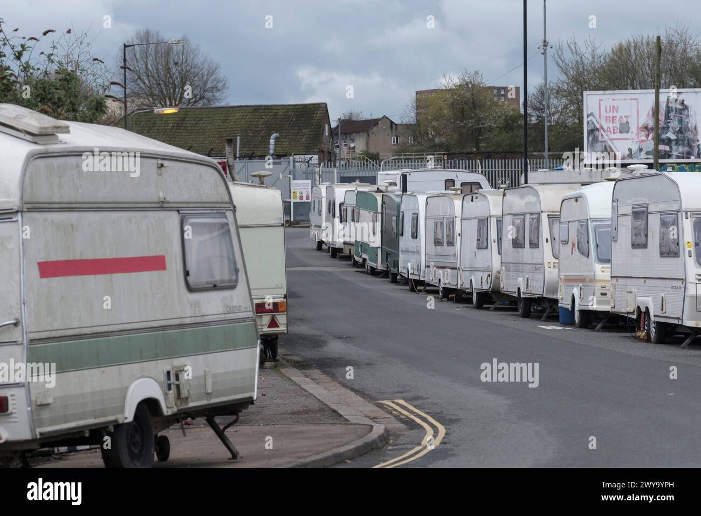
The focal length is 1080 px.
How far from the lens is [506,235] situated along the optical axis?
28.2 metres

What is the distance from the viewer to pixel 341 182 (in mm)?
72625

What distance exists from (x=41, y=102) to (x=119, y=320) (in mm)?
10846

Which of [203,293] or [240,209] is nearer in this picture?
[203,293]

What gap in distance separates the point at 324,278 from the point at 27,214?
3088cm

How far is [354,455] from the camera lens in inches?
411

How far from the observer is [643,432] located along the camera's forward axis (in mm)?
11031

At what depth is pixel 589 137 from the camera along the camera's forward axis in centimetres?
5638

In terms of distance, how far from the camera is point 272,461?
32.1 ft

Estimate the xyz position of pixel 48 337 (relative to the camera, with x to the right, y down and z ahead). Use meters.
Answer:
(-2.19, 0.58, 7.87)

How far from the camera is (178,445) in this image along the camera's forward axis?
11.2 metres

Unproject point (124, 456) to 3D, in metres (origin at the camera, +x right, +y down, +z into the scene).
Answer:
(-1.82, 1.59, 8.71)

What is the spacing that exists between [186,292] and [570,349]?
11.0m

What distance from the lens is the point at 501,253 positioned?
28531mm

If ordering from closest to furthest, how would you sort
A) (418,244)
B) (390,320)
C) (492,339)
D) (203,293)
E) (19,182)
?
(19,182)
(203,293)
(492,339)
(390,320)
(418,244)

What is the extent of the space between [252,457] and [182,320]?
64.7 inches

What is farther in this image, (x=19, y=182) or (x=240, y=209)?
(x=240, y=209)

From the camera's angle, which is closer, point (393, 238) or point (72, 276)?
point (72, 276)

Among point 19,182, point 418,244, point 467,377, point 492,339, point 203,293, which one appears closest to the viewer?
point 19,182

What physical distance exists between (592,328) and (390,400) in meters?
10.4

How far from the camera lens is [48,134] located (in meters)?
8.32

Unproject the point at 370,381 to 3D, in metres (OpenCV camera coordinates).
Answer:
(0.30, 1.85, 16.28)

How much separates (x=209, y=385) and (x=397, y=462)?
191 centimetres
